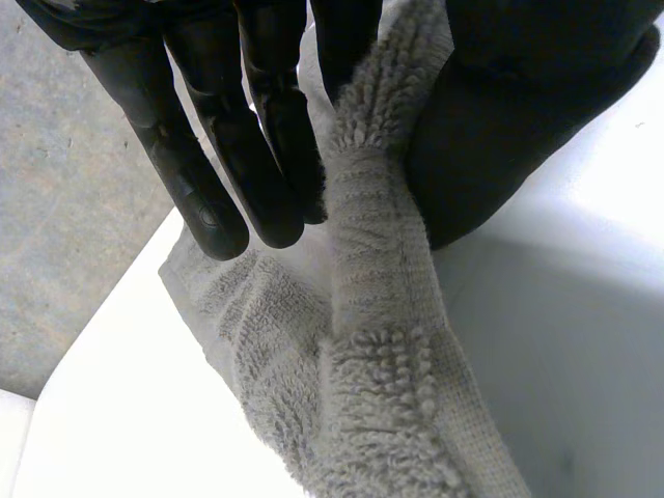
range to the spot at pixel (67, 123) (inches): 20.5
estimated 3D distance, the spot at pixel (142, 163) to the spot at pixel (67, 123) (inches): 3.9
the spot at pixel (120, 224) depth (inches): 22.7
the spot at pixel (29, 246) z-depth (inches): 20.8
depth of the spot at pixel (142, 163) (inches): 22.6
the spot at pixel (29, 246) to the spot at pixel (120, 224) straight line (inches): 4.4
measured depth of the spot at pixel (80, 364) (inches): 19.4
viewer distance to the spot at pixel (156, 265) (inches): 20.0
